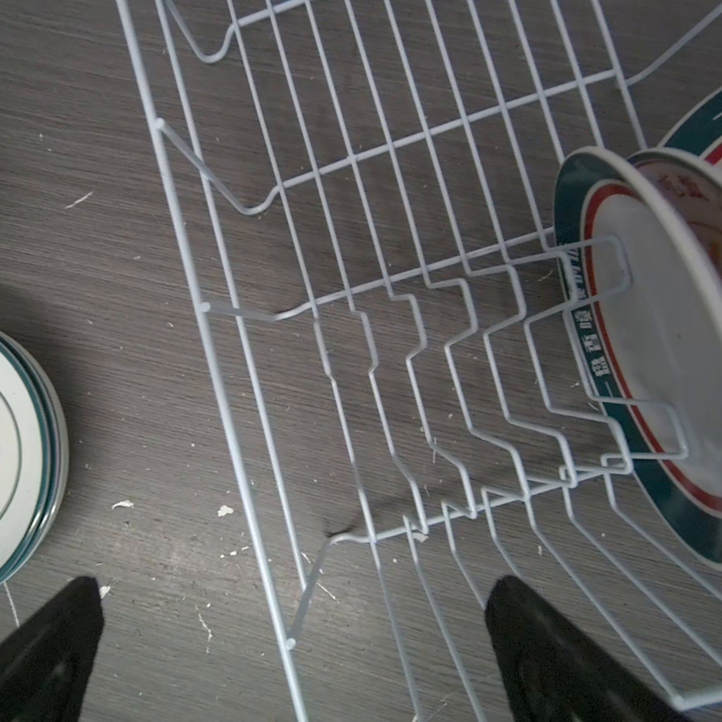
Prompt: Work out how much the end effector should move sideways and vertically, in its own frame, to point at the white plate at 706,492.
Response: 6.6 inches right, then 1.3 inches down

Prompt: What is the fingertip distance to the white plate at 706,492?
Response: 7.3 inches

